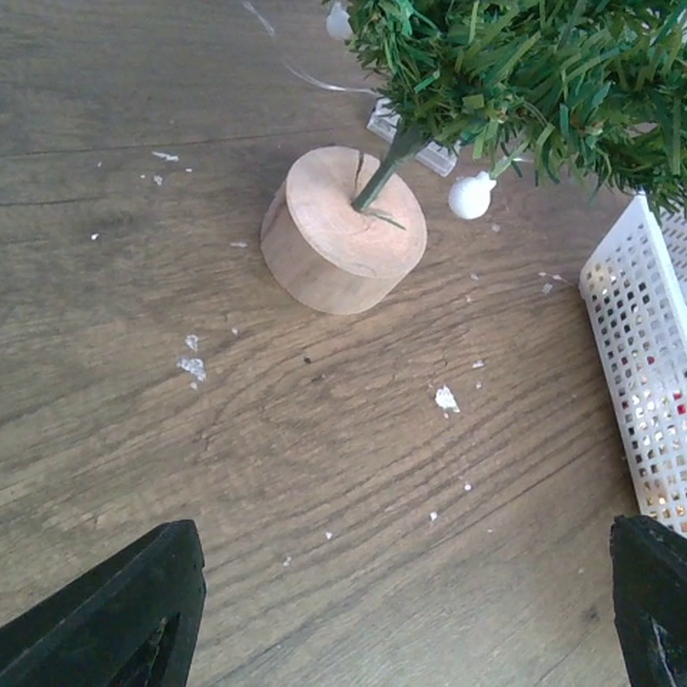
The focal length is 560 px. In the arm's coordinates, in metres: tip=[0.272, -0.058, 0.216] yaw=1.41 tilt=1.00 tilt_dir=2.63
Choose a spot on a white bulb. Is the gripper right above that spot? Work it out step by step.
White bulb: pixel (471, 193)
Going straight down, the gripper lands at: (195, 604)
Gap right in the image ≈ 0.049 m
Gap up in the image ≈ 0.131 m
Image right, in the arm's axes = (cos(yaw), sin(yaw)) = (cos(1.41), sin(1.41)) = (0.160, 0.987)
Image up, in the arm's axes = (-sin(yaw), cos(yaw)) = (-0.987, 0.160)
Move = gap right × image right + gap up × image up = 0.049 × (0.160, 0.987) + 0.131 × (-0.987, 0.160) = (-0.121, 0.069) m
Target = tip + move = (0.272, -0.058) + (-0.121, 0.069) = (0.151, 0.011) m
Length of the move = √((-0.121)² + 0.069²) = 0.139 m
Lined up (within 0.02 m)? 0.139 ≥ 0.02, so no
